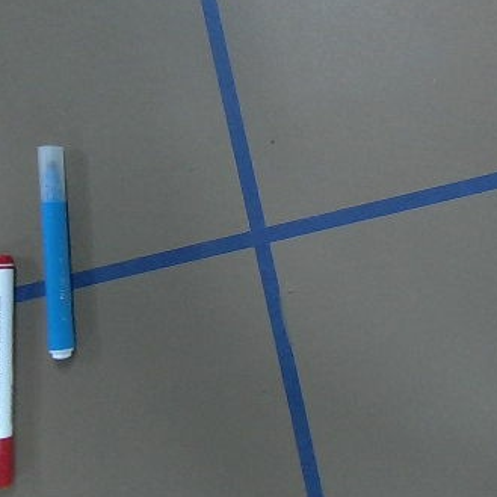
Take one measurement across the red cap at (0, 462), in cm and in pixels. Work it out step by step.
Real span ≈ 2.9 cm
Edges: (0, 440), (0, 488)
Span in pixels = 488 - 440 = 48 px
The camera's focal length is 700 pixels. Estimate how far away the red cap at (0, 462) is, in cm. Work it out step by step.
Depth = focal length × real span / span in pixels = 700 × 2.9 / 48 = 42.3 cm
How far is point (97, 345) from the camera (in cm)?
43.8
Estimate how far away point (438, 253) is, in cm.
43.1
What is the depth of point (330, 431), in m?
0.43
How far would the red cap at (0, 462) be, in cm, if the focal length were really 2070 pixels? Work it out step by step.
Depth = focal length × real span / span in pixels = 2070 × 2.9 / 48 = 125.1 cm
